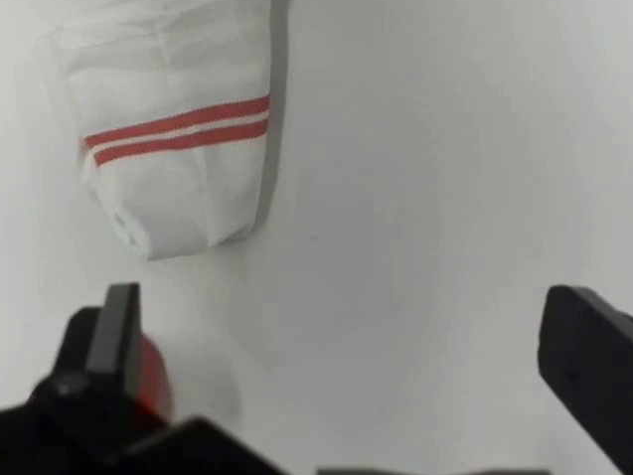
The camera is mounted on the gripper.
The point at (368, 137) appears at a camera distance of 486 mm.
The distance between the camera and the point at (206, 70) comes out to 446 mm.
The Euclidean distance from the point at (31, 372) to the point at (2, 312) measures 52 mm.
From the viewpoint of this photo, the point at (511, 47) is 473 mm away.
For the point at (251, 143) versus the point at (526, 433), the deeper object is the point at (526, 433).
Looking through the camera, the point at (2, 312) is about 514 mm away.
